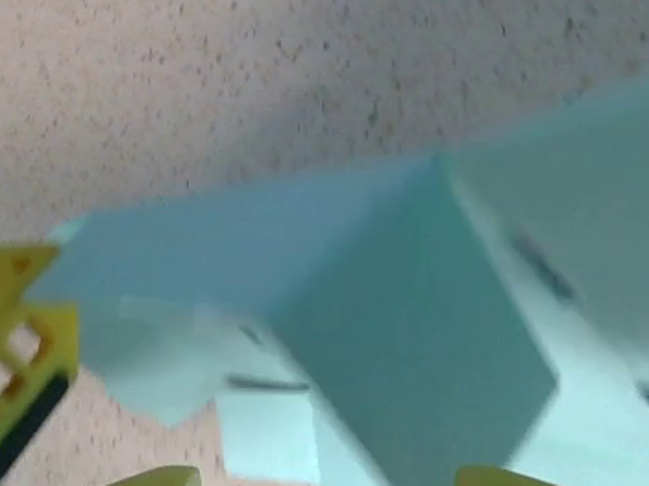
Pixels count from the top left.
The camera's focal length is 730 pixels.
what's the real distance the spot at pixel (x=453, y=69) to the spot at pixel (x=452, y=41)
(Unit: inches) Just the number.
0.4
Give me the depth of the spot at pixel (x=121, y=115). (Unit: inches) Just the number.
14.3
How far off is the spot at pixel (x=350, y=483) from whoever took this picture (inches)? Just the number.
10.2
Which is the far one, the spot at pixel (x=453, y=69) or the spot at pixel (x=226, y=481)?
spot at pixel (x=226, y=481)
What's the distance from my viewpoint to the spot at pixel (x=328, y=137) (inches)? Just the number.
10.9
How far into the scene is the spot at pixel (x=452, y=41), counting from the camera (inches)? Just the number.
9.7
Depth to the spot at pixel (x=47, y=368), please. (Unit: inches) Just the number.
7.2
